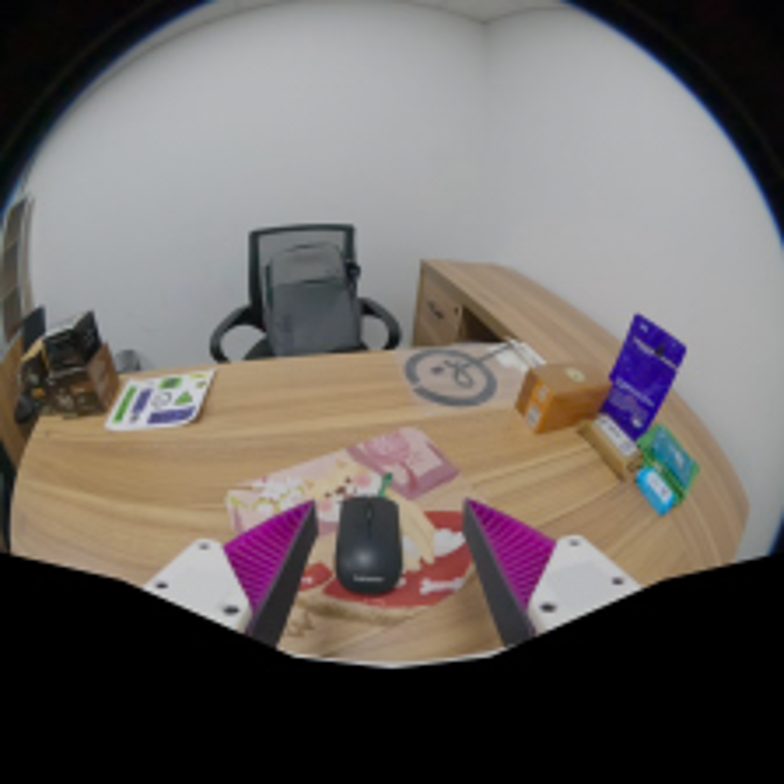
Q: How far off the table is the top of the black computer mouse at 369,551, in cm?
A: About 3.6 centimeters.
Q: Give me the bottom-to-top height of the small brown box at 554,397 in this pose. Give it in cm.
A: About 7.9 centimeters.
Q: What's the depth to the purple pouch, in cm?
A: About 36.9 centimeters.
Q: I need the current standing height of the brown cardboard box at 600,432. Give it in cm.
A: About 3.3 centimeters.
